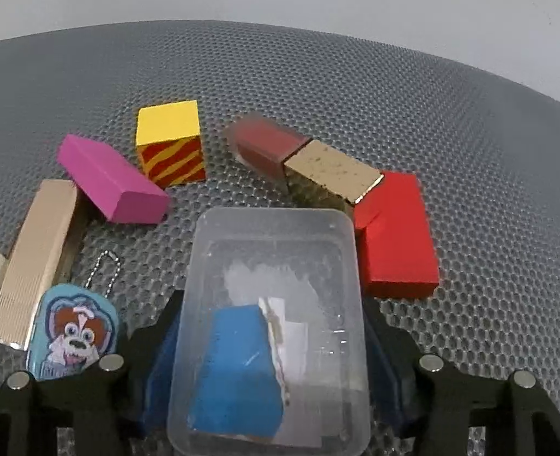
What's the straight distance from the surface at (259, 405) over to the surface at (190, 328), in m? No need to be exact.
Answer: About 0.03 meters.
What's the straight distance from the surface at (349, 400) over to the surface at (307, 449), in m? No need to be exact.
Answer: About 0.02 meters.
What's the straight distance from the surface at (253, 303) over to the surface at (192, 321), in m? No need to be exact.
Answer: About 0.02 meters.
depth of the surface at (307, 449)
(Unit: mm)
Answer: About 77 millimeters.
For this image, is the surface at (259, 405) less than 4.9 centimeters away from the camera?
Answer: No.
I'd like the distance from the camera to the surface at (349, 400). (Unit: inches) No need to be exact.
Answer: About 3 inches.
